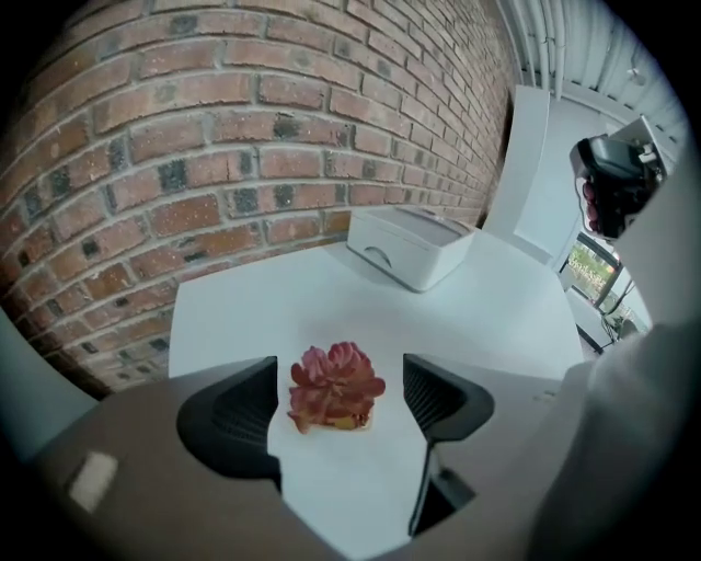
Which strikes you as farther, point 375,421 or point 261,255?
point 261,255

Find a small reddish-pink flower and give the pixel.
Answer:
(335, 387)

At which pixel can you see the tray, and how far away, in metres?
(412, 247), 0.238 metres

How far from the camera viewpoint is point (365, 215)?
29.2 centimetres

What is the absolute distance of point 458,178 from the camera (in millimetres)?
600

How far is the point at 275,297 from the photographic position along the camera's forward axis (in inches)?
8.88

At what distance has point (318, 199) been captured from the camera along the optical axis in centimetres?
30.5

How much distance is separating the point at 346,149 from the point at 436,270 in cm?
28.2

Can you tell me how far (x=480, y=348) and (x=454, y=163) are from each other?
2.305 ft

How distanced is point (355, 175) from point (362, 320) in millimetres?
298

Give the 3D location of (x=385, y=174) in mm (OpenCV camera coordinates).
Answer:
(89, -259, 366)

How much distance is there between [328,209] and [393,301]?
0.751ft

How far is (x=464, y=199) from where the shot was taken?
767mm

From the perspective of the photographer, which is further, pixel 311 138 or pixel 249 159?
pixel 311 138

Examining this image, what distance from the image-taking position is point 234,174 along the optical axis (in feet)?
0.64

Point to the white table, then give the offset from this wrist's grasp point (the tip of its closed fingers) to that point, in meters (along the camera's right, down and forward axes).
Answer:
(482, 319), offset (0.210, 0.012, 0.113)

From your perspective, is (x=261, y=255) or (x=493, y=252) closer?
(x=261, y=255)

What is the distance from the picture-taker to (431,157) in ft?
1.40

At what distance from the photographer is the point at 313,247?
35.8cm

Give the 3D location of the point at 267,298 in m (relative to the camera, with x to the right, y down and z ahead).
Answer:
(-0.116, 0.028, 0.222)
